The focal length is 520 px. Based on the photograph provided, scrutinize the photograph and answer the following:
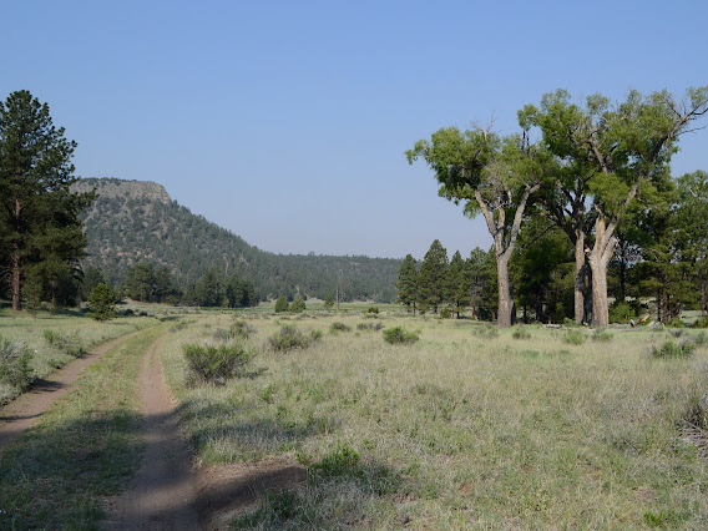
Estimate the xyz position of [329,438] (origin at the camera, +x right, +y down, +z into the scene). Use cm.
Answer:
(-36, 258, 773)

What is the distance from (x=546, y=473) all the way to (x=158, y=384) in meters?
11.6

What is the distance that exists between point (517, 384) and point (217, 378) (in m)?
7.21

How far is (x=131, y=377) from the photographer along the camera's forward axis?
617 inches

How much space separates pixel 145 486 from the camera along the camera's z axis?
6.56 metres

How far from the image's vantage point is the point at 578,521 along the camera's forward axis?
4572 millimetres

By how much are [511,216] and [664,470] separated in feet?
102

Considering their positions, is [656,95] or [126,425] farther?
[656,95]

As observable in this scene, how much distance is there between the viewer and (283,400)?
10319mm

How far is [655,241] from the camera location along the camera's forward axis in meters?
40.0

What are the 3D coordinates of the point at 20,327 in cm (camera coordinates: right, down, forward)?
(-1859, 345, 2897)

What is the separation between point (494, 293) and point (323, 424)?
5382cm

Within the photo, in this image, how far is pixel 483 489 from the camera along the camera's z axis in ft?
17.7

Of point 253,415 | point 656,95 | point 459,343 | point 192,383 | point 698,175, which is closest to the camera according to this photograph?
point 253,415

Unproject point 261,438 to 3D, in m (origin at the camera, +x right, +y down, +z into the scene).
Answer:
(-1.35, 2.51, 7.52)

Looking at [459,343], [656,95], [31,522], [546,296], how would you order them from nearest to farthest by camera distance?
[31,522] < [459,343] < [656,95] < [546,296]

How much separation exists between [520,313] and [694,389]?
68.3 meters

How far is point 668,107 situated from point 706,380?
27934 millimetres

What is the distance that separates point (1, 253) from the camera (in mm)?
44686

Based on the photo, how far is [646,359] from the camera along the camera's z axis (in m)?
14.3

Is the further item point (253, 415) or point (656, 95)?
point (656, 95)

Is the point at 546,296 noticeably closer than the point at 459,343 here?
No

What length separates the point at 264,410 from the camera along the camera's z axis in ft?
31.7
